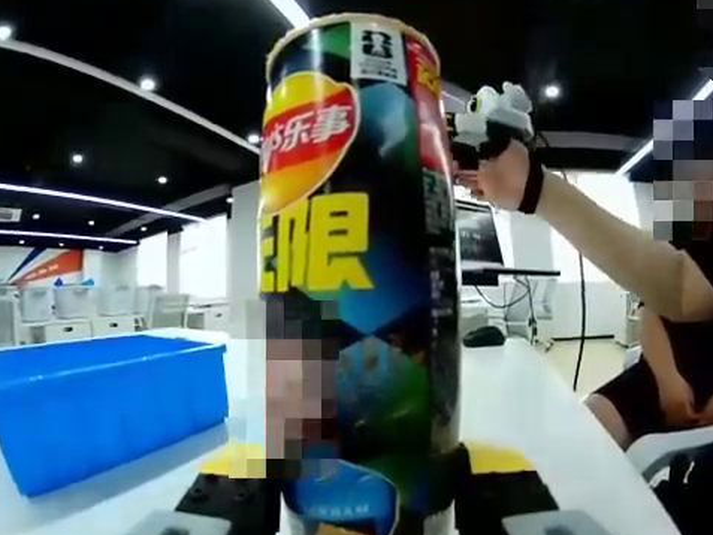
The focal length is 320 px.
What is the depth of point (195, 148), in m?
3.312
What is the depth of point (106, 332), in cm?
175.2
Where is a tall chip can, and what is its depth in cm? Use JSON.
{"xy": [359, 250], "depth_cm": 6.6}
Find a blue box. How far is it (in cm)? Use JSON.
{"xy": [129, 384], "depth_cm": 16.5}
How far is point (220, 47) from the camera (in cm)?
177.7
